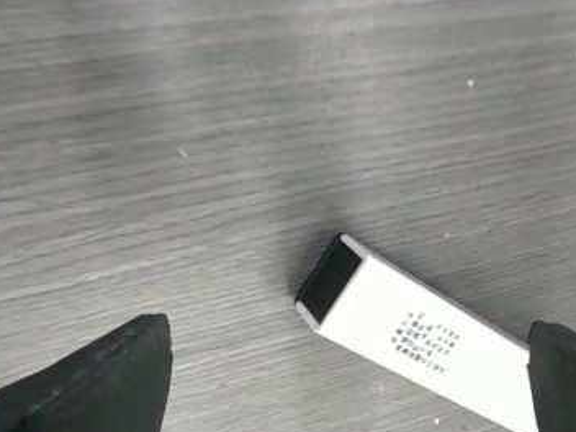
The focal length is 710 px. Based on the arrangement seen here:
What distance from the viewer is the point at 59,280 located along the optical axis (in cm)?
21.1

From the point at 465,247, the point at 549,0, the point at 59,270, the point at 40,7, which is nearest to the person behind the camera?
the point at 40,7

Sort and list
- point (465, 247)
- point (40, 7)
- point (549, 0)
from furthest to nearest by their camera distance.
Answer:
1. point (465, 247)
2. point (549, 0)
3. point (40, 7)

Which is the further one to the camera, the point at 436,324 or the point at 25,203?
the point at 436,324

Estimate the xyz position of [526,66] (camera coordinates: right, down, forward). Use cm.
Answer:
(8.1, -5.1, 23.6)

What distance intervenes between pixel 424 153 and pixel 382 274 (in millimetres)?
49

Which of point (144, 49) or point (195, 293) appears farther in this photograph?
point (195, 293)

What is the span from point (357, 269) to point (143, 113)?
0.075 m

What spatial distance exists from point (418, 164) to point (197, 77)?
0.257ft

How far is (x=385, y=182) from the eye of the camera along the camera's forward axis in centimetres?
23.4

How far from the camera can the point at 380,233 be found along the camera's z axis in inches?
9.40

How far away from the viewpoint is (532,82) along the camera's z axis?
0.239m

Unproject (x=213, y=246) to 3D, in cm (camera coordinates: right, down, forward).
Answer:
(-2.2, 1.0, 22.2)

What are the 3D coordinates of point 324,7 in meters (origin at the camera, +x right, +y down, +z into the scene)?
(0.011, -0.061, 0.210)

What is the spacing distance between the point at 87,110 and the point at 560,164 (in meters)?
0.164

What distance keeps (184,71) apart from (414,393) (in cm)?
14.6

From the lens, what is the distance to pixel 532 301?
269 mm

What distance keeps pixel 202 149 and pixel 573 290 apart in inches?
6.33

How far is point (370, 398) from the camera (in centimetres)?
25.9

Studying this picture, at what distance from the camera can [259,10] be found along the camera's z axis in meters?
0.205

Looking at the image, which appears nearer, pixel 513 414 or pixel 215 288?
pixel 215 288

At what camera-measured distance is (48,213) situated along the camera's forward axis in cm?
20.4

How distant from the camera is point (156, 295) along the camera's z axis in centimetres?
22.1
